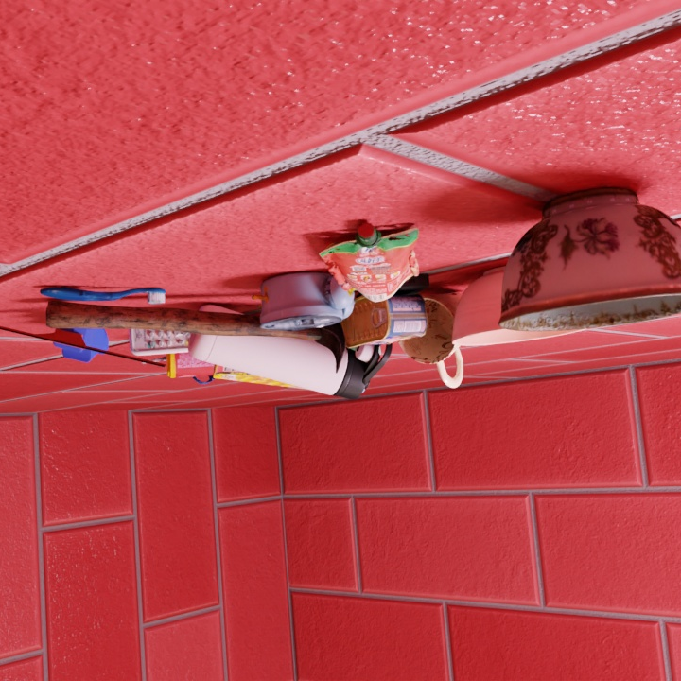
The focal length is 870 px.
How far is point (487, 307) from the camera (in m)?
0.926
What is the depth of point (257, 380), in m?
1.133
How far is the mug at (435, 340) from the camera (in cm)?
106.6
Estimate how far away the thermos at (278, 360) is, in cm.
105.7
